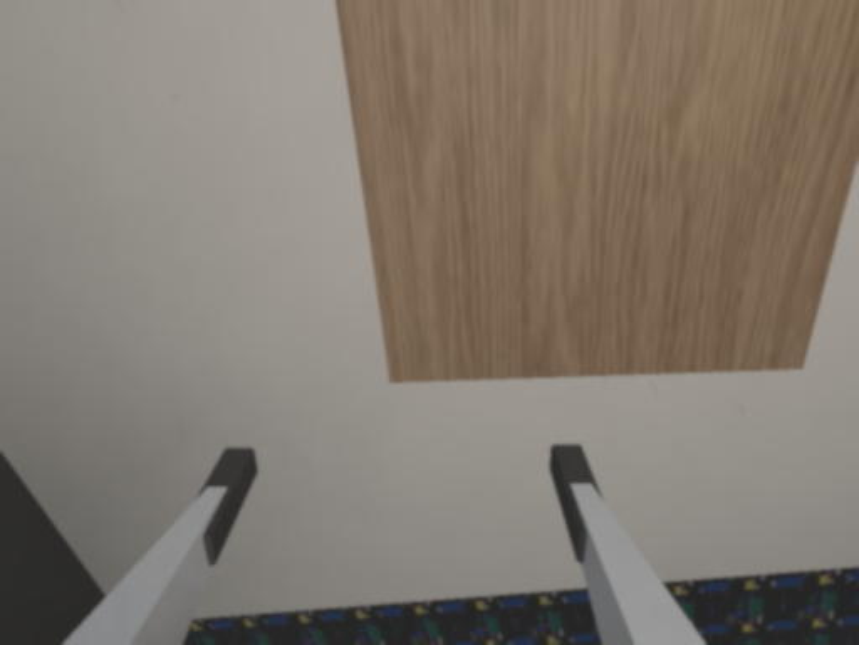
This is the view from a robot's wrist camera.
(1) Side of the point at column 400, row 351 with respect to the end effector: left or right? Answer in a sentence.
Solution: With the gripper as reference, the point at column 400, row 351 sits to the left.
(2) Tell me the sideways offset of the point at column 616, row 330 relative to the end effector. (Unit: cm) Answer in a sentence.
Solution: Taken left-right from the claw, the point at column 616, row 330 is located 15.1 centimeters to the right.
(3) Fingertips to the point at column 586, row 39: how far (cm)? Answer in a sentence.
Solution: The distance separating the point at column 586, row 39 from the fingertips is 30.8 centimeters.
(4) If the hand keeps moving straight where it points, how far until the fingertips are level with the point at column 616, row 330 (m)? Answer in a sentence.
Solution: The forward distance from the fingertips along the tool axis to the point at column 616, row 330 is 0.280 meters.
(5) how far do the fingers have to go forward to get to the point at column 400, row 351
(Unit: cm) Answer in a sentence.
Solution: The axial distance from the jaws to the point at column 400, row 351 is 29.3 centimeters.
